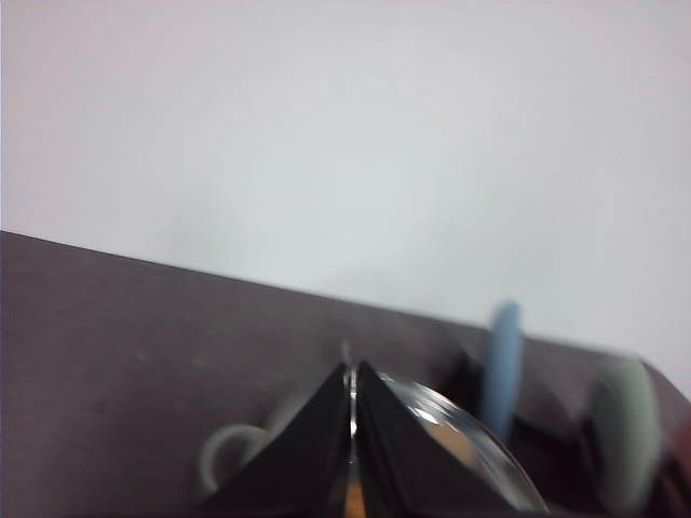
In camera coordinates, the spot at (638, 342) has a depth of 42.5 inches.
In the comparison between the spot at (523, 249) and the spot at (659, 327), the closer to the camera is the spot at (523, 249).
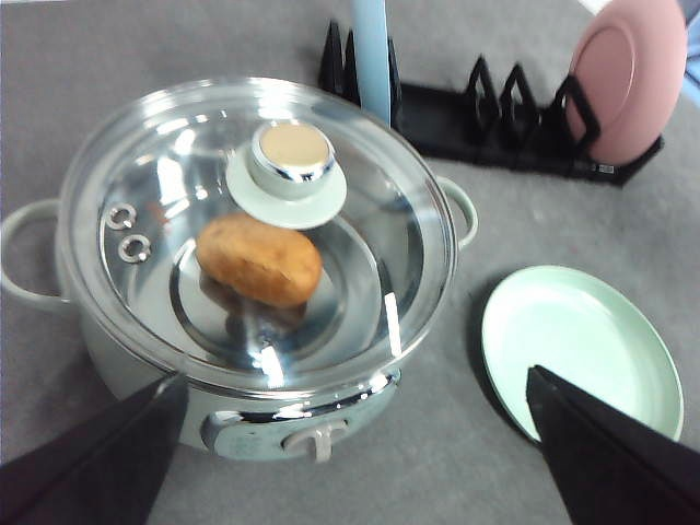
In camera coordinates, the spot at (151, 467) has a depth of 4.1 inches.
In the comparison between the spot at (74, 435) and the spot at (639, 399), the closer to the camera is the spot at (74, 435).
